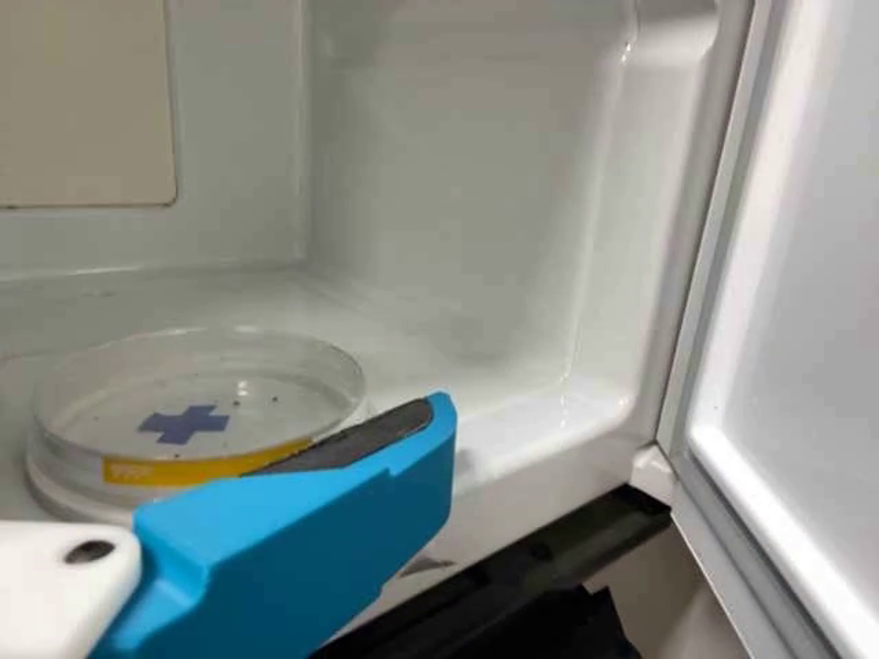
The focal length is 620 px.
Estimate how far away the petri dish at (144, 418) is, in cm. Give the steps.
Physical span ≈ 10.5 cm
Edges: (27, 469), (325, 343)
Span in the image = √((325 - 27)² + (469 - 343)²) = 324 px
Distance = focal length × physical span / span in the image = 620 × 10.5 / 324 = 20.1 cm
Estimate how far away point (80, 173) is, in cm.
32.9
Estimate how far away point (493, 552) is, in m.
0.208
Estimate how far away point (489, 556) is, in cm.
21.7
